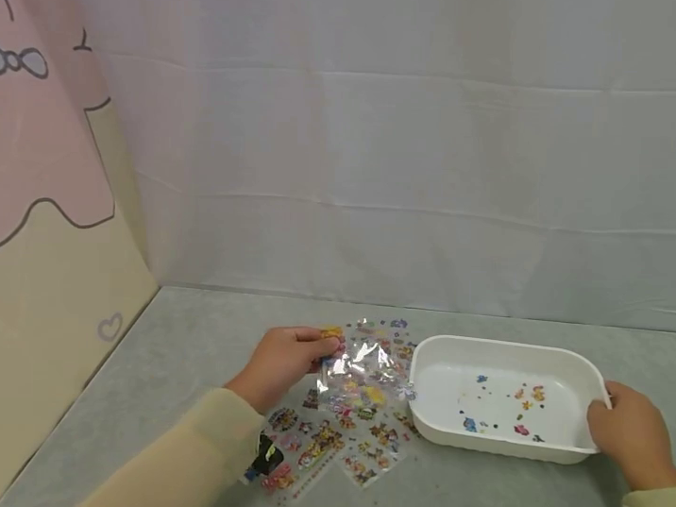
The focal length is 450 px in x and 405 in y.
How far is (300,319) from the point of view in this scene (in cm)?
74.7

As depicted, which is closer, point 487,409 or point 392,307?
point 487,409

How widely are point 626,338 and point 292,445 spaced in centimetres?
53.7

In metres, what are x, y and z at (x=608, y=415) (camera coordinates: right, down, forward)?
(0.306, 0.202, 0.487)

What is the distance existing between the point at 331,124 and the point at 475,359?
421 mm

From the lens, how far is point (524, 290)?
68.4 centimetres

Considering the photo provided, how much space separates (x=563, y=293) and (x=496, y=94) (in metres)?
0.35

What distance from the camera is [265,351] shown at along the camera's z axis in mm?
503

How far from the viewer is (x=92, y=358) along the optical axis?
674 mm

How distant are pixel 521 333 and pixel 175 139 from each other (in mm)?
598

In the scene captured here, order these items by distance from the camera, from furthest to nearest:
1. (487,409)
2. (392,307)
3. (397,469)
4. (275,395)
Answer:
(392,307) → (487,409) → (397,469) → (275,395)

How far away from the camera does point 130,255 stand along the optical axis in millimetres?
762

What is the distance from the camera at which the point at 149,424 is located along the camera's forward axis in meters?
0.60

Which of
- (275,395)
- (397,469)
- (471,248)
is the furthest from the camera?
(471,248)

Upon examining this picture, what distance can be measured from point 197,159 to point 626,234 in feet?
1.96

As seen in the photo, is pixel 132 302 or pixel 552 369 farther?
pixel 132 302

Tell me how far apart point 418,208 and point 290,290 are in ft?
0.93

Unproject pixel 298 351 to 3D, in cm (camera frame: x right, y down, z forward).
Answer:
(-4.4, 12.3, 50.1)

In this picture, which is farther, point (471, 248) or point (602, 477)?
point (471, 248)

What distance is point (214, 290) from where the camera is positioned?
82.5 cm

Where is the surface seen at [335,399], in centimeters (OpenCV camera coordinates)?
(-0.3, 22.5, 61.2)

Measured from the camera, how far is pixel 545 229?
1.996 ft

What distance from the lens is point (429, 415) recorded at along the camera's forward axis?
1.921 feet
